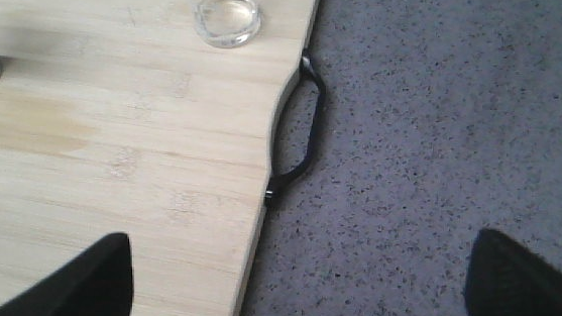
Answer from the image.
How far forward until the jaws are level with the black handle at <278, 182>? Measured along the approach axis, the fingertips are short of the black handle at <278, 182> by 14.8cm.
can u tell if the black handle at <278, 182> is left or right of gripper Relative to the end effector, the black handle at <278, 182> falls on the left.
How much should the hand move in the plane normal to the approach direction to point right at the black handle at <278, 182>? To center the black handle at <278, 182> on the tool axis, the gripper moves 1.5cm left and 5.1cm down.
